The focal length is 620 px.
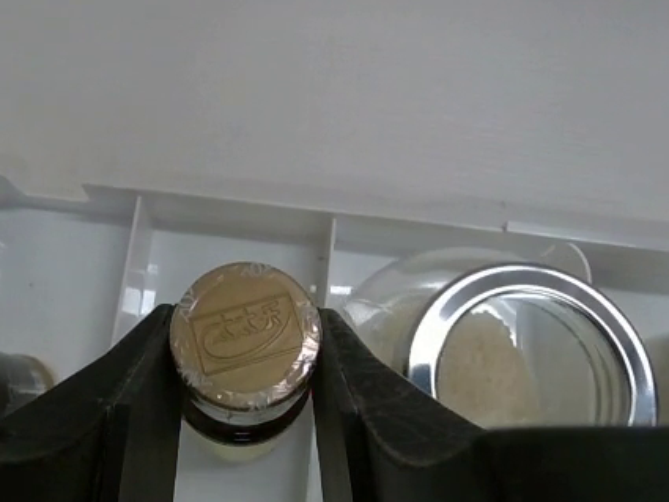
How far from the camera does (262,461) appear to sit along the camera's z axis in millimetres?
252

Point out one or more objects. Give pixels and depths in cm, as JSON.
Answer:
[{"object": "gold embossed cap", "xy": [244, 324], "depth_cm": 11.0}]

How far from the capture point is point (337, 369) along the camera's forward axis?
10.3cm

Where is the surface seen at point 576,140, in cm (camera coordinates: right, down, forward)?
(11.8, -5.4, 31.4)

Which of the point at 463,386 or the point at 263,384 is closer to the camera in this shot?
the point at 263,384

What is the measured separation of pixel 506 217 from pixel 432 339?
14.8 centimetres

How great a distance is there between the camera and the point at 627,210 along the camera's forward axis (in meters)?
0.307

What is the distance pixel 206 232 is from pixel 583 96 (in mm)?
201

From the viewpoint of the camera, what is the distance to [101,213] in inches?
10.57

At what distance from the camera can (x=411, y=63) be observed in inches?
12.43

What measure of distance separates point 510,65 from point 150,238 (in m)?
0.200

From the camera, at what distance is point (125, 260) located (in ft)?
0.874

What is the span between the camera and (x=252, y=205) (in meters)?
0.249

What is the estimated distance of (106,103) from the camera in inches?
11.41

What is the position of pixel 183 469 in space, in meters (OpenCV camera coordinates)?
(-0.062, 0.090, 0.247)

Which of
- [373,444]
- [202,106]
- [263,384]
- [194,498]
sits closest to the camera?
[373,444]

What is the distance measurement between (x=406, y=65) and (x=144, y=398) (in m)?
0.257
